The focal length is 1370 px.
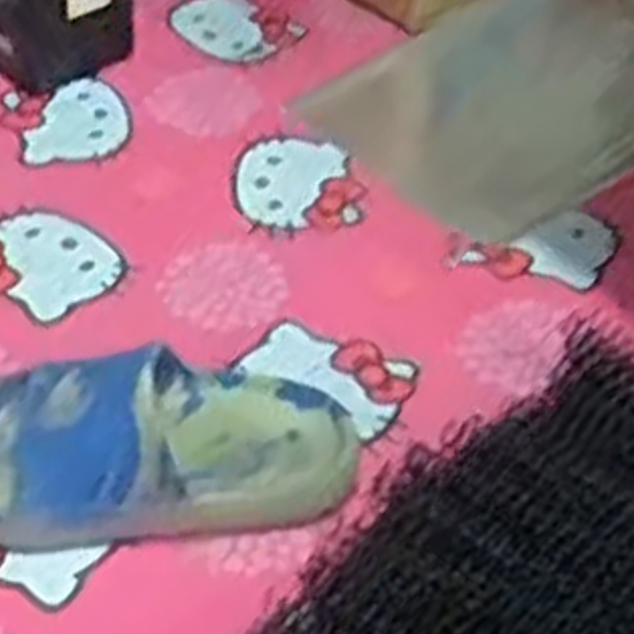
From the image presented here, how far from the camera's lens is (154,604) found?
1.825 feet

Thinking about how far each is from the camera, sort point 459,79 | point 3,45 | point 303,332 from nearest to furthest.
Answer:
point 303,332 < point 3,45 < point 459,79

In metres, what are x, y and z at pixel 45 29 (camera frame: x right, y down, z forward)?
(-0.157, -0.166, 0.782)

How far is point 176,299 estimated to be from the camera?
684mm

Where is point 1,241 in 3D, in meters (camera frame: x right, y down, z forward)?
(-0.163, -0.039, 0.701)

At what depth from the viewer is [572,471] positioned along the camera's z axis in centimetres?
55.3

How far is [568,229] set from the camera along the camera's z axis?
0.743 meters

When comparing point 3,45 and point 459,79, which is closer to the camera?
point 3,45

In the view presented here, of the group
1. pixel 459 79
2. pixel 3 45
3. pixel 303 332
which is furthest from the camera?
pixel 459 79

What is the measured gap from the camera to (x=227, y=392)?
2.017 feet

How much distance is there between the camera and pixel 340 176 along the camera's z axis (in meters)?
0.758

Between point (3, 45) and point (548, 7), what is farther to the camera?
point (548, 7)

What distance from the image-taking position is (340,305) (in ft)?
2.253

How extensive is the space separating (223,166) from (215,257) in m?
0.086

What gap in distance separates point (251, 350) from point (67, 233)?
0.122 m

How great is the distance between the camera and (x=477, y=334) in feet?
2.248

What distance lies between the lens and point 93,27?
2.609 ft

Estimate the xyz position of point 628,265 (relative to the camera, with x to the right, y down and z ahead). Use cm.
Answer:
(16.6, -2.8, 74.6)

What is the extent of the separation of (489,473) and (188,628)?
0.134 meters

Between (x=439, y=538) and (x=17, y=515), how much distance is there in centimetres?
17.0

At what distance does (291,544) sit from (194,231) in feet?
0.695

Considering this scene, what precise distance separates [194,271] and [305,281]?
57 mm
